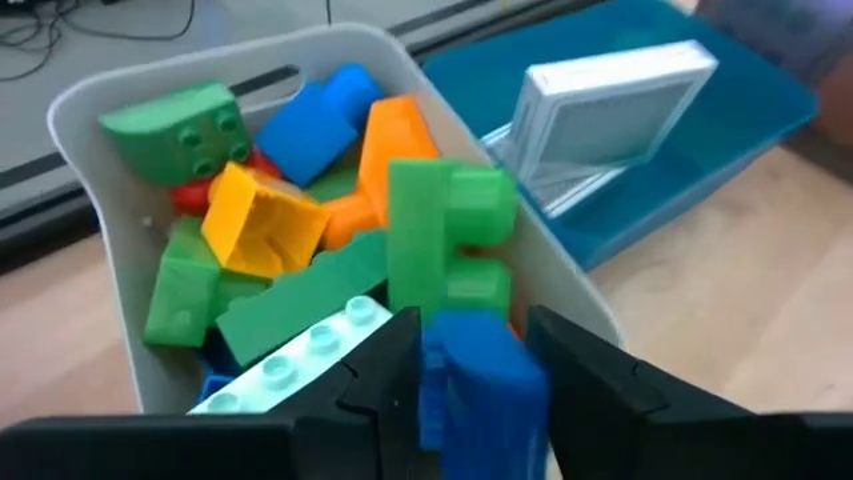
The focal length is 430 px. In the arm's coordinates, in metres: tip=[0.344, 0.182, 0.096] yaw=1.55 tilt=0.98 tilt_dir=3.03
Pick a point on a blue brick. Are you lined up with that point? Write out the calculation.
Blue brick: pixel (476, 359)
Where the gripper would land, going straight down: (469, 321)
Error right in the picture ≈ -0.001 m
Error up in the picture ≈ -0.014 m
Picture right, in the arm's axes = (cos(yaw), sin(yaw)) = (cos(1.55), sin(1.55)) = (0.021, 1.000)
Picture up, in the arm's axes = (-sin(yaw), cos(yaw)) = (-1.000, 0.021)
Move = error right · picture right + error up · picture up = -0.001 · (0.021, 1.000) + (-0.014) · (-1.000, 0.021) = (0.014, -0.001) m
Target = tip + move = (0.344, 0.182) + (0.014, -0.001) = (0.358, 0.181) m
Length of the move = √(0.014² + (-0.001)²) = 0.014 m
Lined up (within 0.02 m)? 0.014 < 0.02, so yes
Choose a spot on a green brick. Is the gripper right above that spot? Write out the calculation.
Green brick: pixel (447, 240)
Where the gripper would land, going straight down: (469, 321)
Error right in the picture ≈ -0.002 m
Error up in the picture ≈ 0.038 m
Picture right, in the arm's axes = (cos(yaw), sin(yaw)) = (cos(1.55), sin(1.55)) = (0.021, 1.000)
Picture up, in the arm's axes = (-sin(yaw), cos(yaw)) = (-1.000, 0.021)
Move = error right · picture right + error up · picture up = -0.002 · (0.021, 1.000) + 0.038 · (-1.000, 0.021) = (-0.038, -0.001) m
Target = tip + move = (0.344, 0.182) + (-0.038, -0.001) = (0.306, 0.181) m
Length of the move = √((-0.038)² + (-0.001)²) = 0.038 m
Lined up (within 0.02 m)? 0.038 ≥ 0.02, so no
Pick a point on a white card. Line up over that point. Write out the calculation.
White card: pixel (607, 114)
Where the gripper would land, going straight down: (469, 321)
Error right in the picture ≈ 0.077 m
Error up in the picture ≈ 0.122 m
Picture right, in the arm's axes = (cos(yaw), sin(yaw)) = (cos(1.55), sin(1.55)) = (0.021, 1.000)
Picture up, in the arm's axes = (-sin(yaw), cos(yaw)) = (-1.000, 0.021)
Move = error right · picture right + error up · picture up = 0.077 · (0.021, 1.000) + 0.122 · (-1.000, 0.021) = (-0.120, 0.080) m
Target = tip + move = (0.344, 0.182) + (-0.120, 0.080) = (0.224, 0.262) m
Length of the move = √((-0.120)² + 0.080²) = 0.144 m
Already lined up (within 0.02 m)? 0.144 ≥ 0.02, so no
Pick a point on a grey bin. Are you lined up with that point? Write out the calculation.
Grey bin: pixel (113, 251)
Where the gripper would land, going straight down: (469, 321)
Error right in the picture ≈ -0.119 m
Error up in the picture ≈ 0.040 m
Picture right, in the arm's axes = (cos(yaw), sin(yaw)) = (cos(1.55), sin(1.55)) = (0.021, 1.000)
Picture up, in the arm's axes = (-sin(yaw), cos(yaw)) = (-1.000, 0.021)
Move = error right · picture right + error up · picture up = -0.119 · (0.021, 1.000) + 0.040 · (-1.000, 0.021) = (-0.042, -0.118) m
Target = tip + move = (0.344, 0.182) + (-0.042, -0.118) = (0.302, 0.064) m
Length of the move = √((-0.042)² + (-0.118)²) = 0.125 m
Lined up (within 0.02 m)? 0.125 ≥ 0.02, so no
